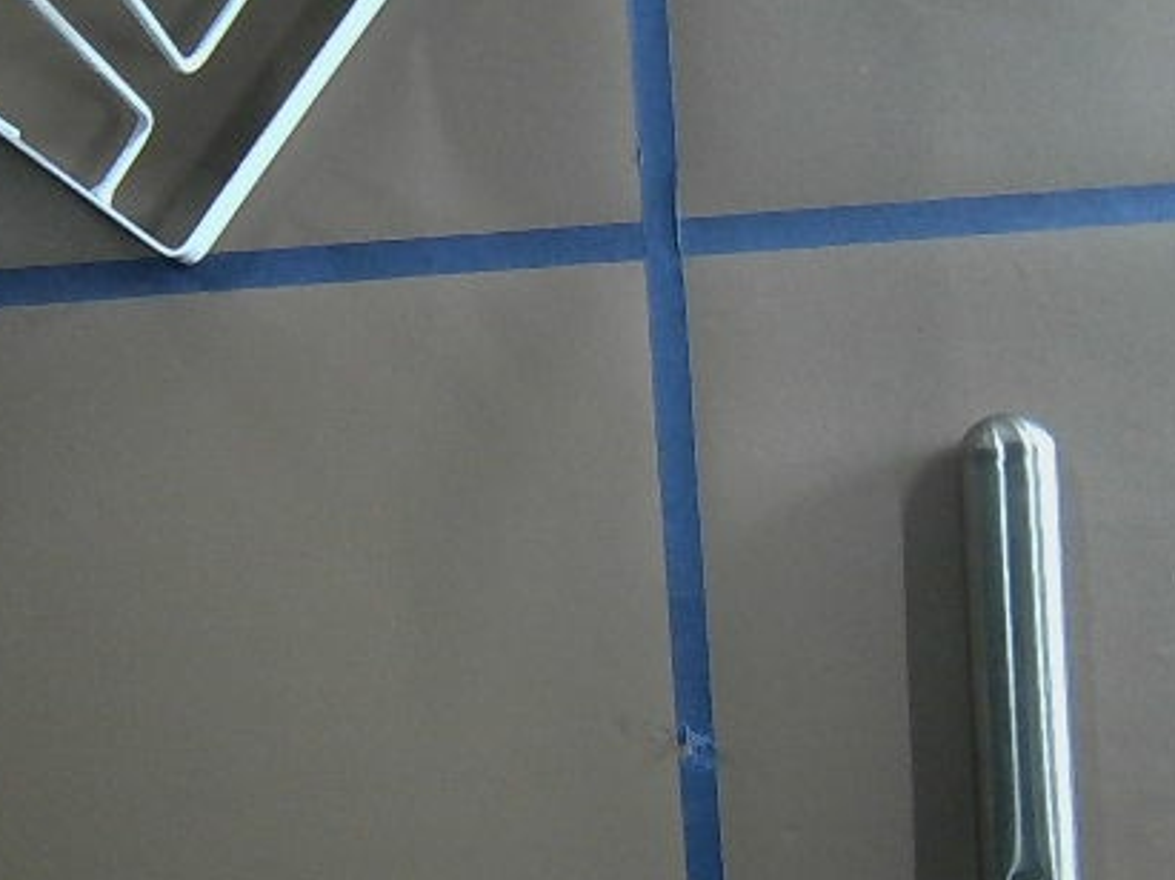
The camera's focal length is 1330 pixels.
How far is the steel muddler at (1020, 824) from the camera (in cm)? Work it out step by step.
Actual size: about 2.6 cm
Edge pixels: (980, 826), (1080, 823)
Size in pixels = sqrt((1080 - 980)^2 + (826 - 823)^2) = 100 px
Distance from the camera = focal length * actual size / size in pixels = 1330 * 2.6 / 100 = 34.6 cm
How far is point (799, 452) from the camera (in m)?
0.346
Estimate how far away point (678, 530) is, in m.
0.348
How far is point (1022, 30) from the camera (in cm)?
33.9
